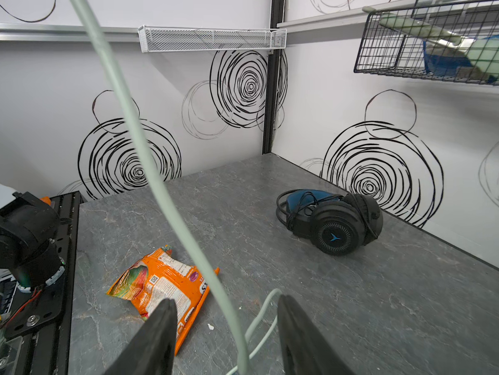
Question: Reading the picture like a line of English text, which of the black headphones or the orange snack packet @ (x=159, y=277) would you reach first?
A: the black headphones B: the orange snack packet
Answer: B

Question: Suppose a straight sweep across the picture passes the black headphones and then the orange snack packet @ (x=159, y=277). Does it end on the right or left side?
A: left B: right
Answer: A

